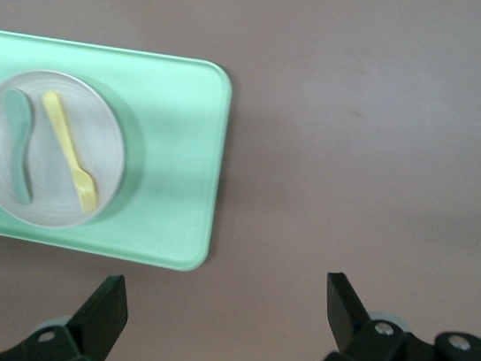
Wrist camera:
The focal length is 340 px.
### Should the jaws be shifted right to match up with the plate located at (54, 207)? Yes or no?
no

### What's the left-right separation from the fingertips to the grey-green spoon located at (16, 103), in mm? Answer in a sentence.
Measured sideways from the fingers, the position of the grey-green spoon located at (16, 103) is 277 mm left.

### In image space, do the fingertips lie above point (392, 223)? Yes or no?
No.

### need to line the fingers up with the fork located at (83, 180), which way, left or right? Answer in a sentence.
For alignment with the fork located at (83, 180), the direction of travel is left.

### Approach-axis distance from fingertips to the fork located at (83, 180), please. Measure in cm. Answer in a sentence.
The forward distance from the fingertips along the approach axis to the fork located at (83, 180) is 27.5 cm.

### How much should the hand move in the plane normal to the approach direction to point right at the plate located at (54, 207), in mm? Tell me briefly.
You'd move 246 mm left and 43 mm down.

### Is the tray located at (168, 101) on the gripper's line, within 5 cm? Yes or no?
no

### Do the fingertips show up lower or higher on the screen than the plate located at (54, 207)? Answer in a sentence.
The fingertips are lower in the image.

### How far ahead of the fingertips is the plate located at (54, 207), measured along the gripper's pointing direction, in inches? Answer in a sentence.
Moving straight along its axis, the tool tip reaches the level of the plate located at (54, 207) after 11.3 in.

